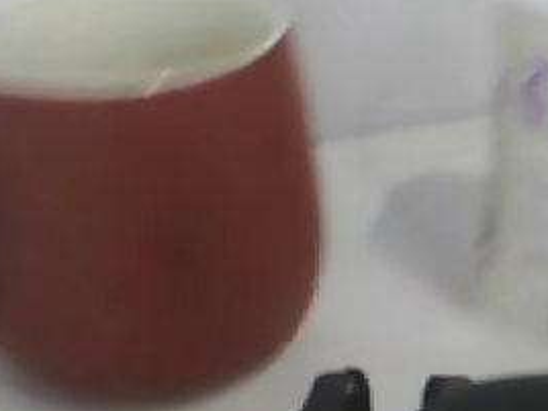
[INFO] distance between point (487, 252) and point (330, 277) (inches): 2.0
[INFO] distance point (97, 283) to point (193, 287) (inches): 0.8
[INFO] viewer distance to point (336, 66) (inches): 13.9
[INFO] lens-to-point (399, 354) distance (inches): 10.0
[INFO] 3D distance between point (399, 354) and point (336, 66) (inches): 5.2
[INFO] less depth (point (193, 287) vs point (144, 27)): point (193, 287)
